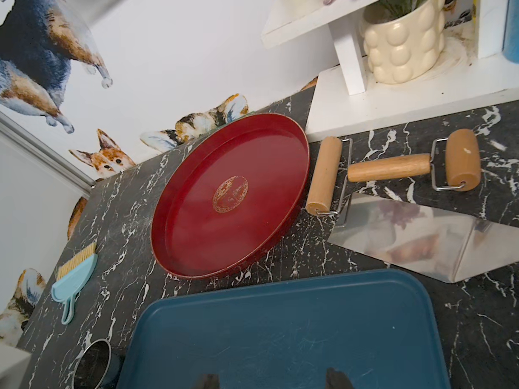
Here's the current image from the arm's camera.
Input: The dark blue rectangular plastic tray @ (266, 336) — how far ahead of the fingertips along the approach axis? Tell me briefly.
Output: The dark blue rectangular plastic tray: 169 mm.
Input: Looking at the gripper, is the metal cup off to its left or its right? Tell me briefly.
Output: Left for the metal cup.
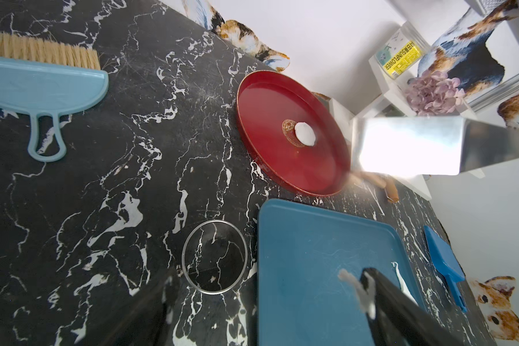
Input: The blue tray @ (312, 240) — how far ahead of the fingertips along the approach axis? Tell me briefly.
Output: The blue tray: 173 mm.
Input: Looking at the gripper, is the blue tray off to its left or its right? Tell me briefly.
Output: Right for the blue tray.
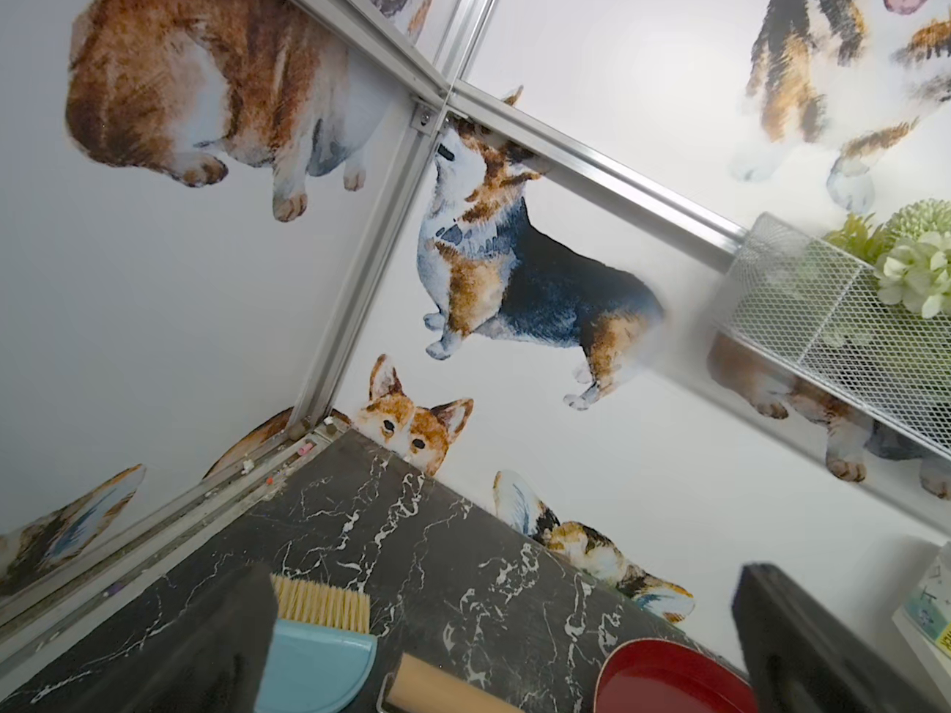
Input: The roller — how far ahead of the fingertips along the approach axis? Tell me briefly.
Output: The roller: 137 mm.
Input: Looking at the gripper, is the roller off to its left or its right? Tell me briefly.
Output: Left for the roller.
